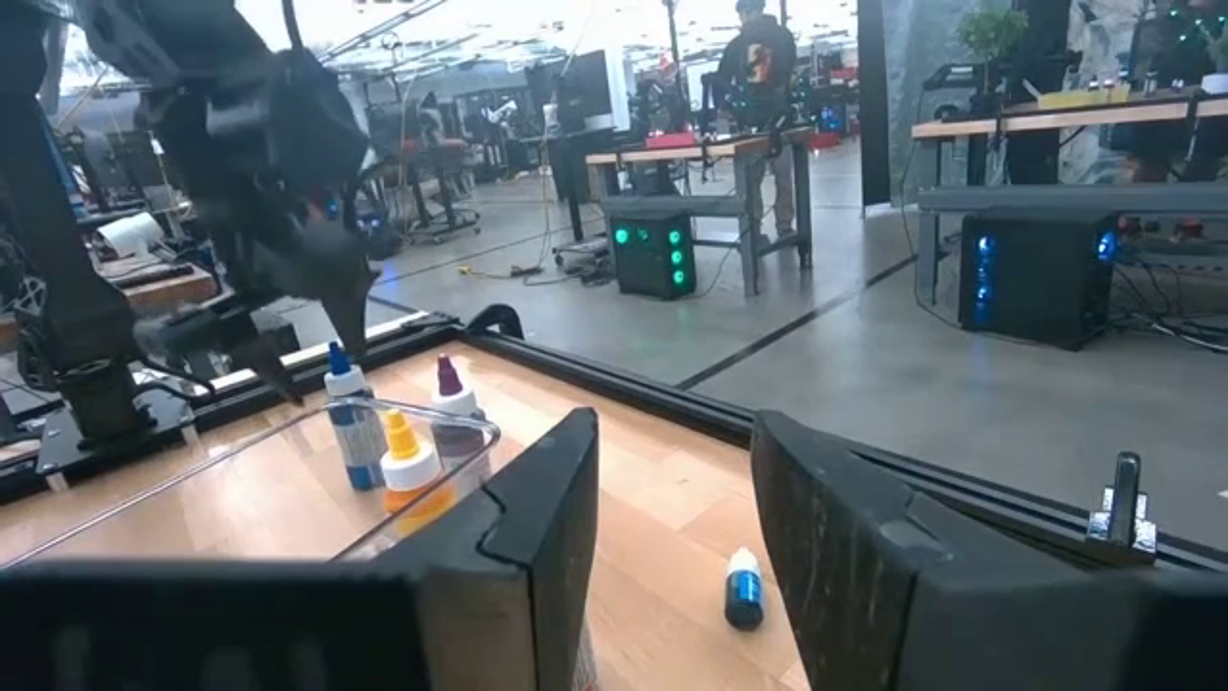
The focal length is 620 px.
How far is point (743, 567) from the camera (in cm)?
32.3
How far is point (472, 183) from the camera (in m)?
5.246
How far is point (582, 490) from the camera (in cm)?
8.5
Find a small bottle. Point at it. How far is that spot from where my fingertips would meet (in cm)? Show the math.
Where the fingertips would meet: at (671, 447), depth ≈ 10.9 cm
Small bottle: at (743, 586), depth ≈ 30.9 cm
Ahead = object depth − fingertip depth = 30.9 − 10.9 = 20.0 cm
Right of the fingertips ≈ 5.6 cm
Down from the fingertips ≈ 10.4 cm
Distance = √(ahead² + right² + down²) = √(20.0² + 5.6² + 10.4²) = 23.2 cm
